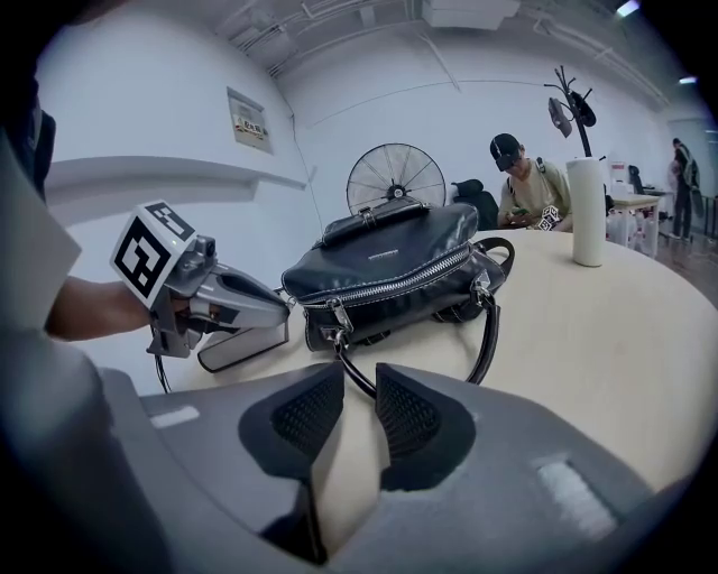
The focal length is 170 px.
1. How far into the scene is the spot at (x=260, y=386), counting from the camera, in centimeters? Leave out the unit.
6.3
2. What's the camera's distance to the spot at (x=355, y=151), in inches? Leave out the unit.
54.6
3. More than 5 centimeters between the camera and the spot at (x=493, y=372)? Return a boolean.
True
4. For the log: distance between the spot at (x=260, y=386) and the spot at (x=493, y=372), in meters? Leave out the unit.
0.164
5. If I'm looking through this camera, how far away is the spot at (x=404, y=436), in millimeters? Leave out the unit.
74
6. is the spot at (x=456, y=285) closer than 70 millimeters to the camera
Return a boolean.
False
